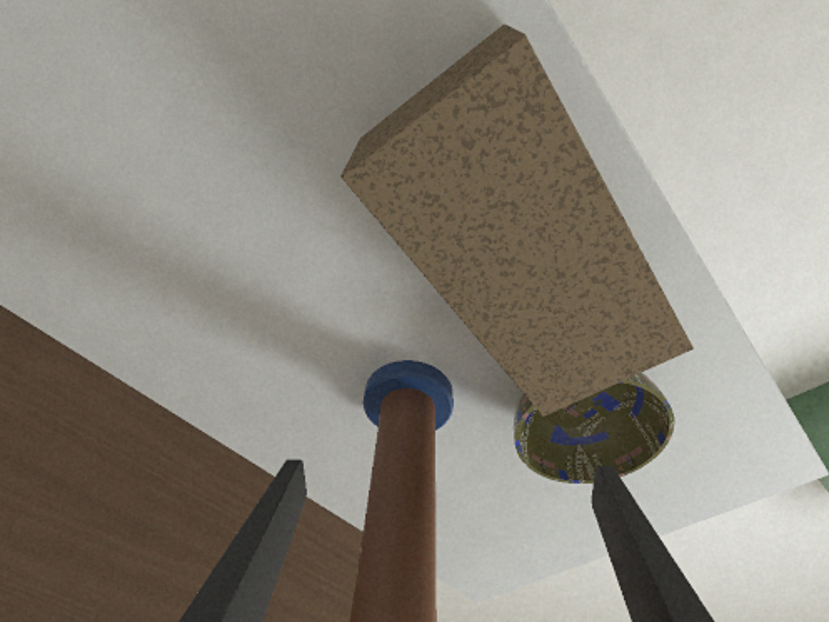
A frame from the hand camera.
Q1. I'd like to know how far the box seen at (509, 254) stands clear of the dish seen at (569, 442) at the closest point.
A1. 8 mm.

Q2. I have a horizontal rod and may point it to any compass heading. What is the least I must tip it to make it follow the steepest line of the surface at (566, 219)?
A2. 0 deg.

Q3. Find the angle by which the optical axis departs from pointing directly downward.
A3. 35 deg.

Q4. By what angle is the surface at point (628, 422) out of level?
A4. 55 deg.

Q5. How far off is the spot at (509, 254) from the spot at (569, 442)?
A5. 283 mm.

